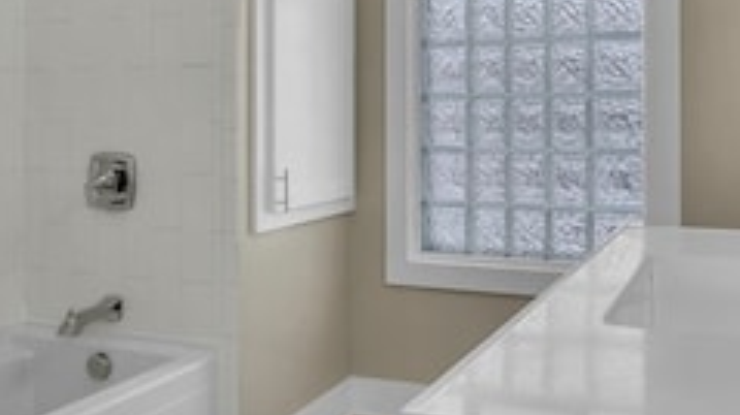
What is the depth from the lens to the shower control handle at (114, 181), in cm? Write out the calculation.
Edge pixels: (111, 151), (111, 211)
Real span across the view: about 18.9 cm
Apparent span = 211 - 151 = 60 px
Focal length: about 780 px
Depth = focal length * real span / apparent span = 780 * 18.9 / 60 = 245.7 cm
